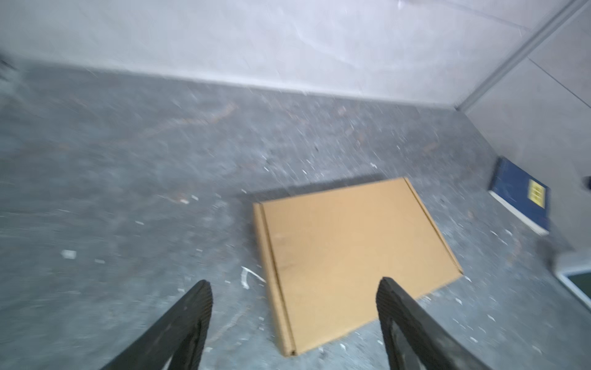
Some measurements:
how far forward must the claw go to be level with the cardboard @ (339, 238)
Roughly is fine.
The cardboard @ (339, 238): 6 inches.
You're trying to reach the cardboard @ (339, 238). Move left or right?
Right for the cardboard @ (339, 238).
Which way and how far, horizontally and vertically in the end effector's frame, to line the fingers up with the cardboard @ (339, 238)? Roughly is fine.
You'd move 3 inches to the right and 4 inches down.
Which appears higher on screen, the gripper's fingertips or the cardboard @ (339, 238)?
The cardboard @ (339, 238) is higher in the 2D image.
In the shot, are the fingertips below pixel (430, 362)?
No.
